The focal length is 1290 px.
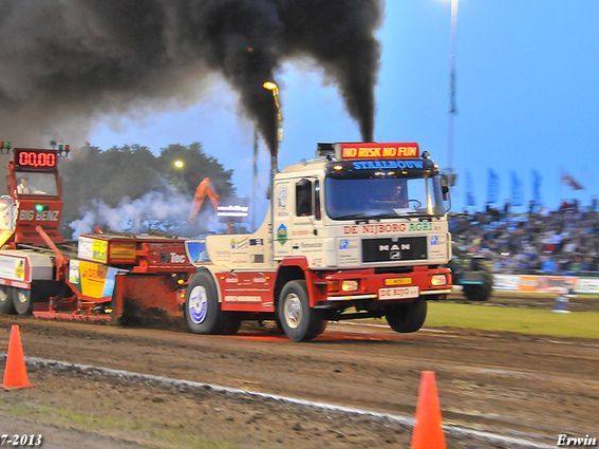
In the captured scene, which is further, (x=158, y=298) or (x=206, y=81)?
(x=206, y=81)

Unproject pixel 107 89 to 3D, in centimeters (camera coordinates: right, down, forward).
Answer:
(-565, -397, 3796)

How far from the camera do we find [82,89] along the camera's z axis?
124ft

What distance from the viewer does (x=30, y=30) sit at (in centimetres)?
3522

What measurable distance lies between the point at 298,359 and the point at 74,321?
40.0 ft

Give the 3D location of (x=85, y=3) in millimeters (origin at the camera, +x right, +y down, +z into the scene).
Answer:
(-5650, -5817, 34057)

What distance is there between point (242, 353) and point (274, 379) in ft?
12.8

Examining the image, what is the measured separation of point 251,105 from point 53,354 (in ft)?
48.9

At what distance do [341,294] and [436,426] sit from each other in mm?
10493

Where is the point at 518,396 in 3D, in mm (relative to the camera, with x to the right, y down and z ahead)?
(2061, 1623, 12163)

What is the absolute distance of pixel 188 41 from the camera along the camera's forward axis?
33.5 meters

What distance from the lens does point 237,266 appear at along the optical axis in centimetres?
2258

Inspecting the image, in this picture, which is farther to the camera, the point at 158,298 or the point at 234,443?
the point at 158,298

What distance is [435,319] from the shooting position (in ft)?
97.6

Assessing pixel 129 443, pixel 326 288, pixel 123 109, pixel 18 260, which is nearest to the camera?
pixel 129 443

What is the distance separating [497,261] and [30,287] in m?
25.6

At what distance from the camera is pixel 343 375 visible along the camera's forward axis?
1458 cm

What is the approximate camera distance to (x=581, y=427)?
10084 millimetres

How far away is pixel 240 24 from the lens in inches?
1252

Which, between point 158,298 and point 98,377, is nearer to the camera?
point 98,377

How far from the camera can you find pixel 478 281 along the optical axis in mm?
38258

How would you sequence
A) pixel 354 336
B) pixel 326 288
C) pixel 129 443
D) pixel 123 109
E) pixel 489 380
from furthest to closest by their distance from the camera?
pixel 123 109 > pixel 354 336 > pixel 326 288 > pixel 489 380 > pixel 129 443

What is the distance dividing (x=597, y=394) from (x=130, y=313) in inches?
585
